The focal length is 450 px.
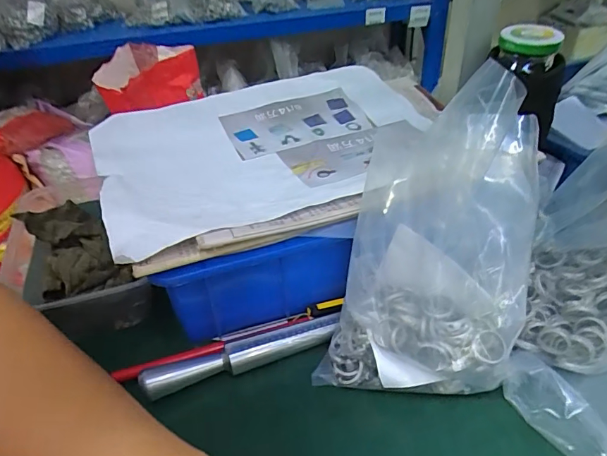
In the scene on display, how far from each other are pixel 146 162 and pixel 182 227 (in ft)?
0.415

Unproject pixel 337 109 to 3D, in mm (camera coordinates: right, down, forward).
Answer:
(33, -114, 436)

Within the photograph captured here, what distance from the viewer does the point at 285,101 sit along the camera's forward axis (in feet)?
1.468

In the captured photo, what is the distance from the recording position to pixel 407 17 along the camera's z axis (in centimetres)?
181.2

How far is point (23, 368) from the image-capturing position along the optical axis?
230 mm

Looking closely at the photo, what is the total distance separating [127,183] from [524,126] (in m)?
0.288

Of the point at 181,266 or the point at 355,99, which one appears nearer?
the point at 181,266

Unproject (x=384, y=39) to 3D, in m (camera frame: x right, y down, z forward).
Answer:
(0.340, -0.790, 1.891)

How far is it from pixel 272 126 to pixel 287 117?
0.063 ft

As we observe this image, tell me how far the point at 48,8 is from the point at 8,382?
221.2 centimetres

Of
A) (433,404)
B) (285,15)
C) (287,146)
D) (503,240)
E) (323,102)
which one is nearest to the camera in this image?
(503,240)

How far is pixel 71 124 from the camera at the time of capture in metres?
2.025

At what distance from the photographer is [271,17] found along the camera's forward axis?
2.263 m

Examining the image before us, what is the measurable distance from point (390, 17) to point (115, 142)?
64.10 inches

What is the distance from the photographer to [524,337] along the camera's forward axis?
1.052 ft

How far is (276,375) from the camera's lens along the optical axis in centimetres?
33.0

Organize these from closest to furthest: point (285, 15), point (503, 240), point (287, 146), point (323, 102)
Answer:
1. point (503, 240)
2. point (287, 146)
3. point (323, 102)
4. point (285, 15)

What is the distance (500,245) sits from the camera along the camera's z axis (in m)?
0.263

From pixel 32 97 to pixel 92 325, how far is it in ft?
7.033

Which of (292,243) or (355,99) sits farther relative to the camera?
(355,99)

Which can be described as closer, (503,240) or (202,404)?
(503,240)

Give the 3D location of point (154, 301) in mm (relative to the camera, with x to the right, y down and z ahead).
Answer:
(-119, 58, 358)

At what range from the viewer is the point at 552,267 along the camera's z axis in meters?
0.357
